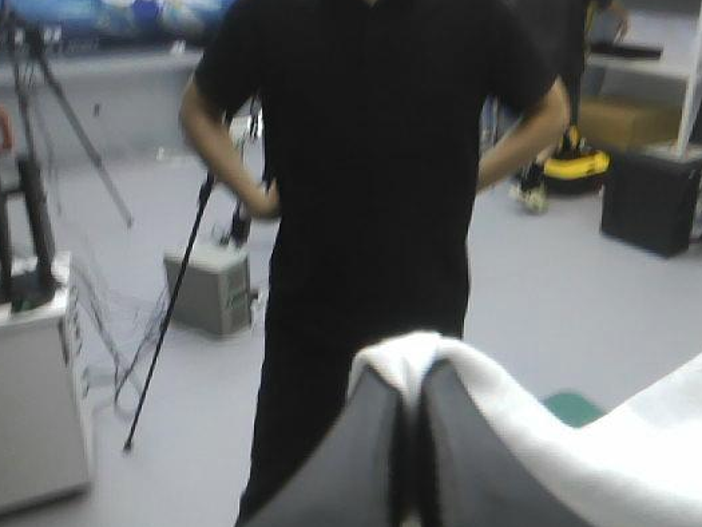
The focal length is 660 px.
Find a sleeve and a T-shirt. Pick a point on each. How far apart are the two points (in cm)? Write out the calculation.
Sleeve: pixel (227, 72), depth ≈ 116.9 cm
T-shirt: pixel (373, 91), depth ≈ 112.0 cm
Gap across the image ≈ 26.2 cm
Depth gap = 116.9 - 112.0 = 4.9 cm
Total distance = √(gap across the image² + depth gap²) = √(26.2² + 4.9²) = 26.7 cm
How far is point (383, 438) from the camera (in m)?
0.089
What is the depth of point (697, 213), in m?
4.047
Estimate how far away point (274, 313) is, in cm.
133.9
